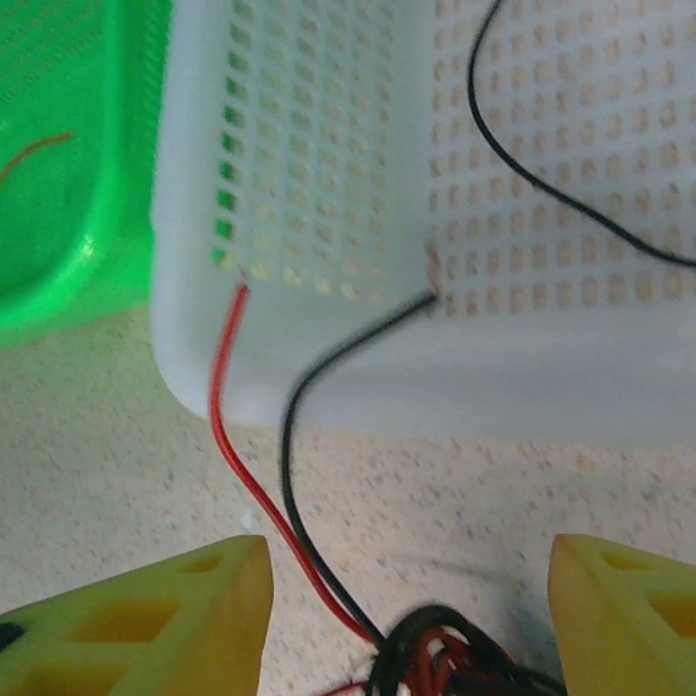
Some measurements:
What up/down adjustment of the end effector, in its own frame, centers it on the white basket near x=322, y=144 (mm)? up 47
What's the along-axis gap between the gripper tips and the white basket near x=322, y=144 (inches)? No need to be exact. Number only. 7
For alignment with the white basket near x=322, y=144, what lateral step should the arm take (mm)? left 33
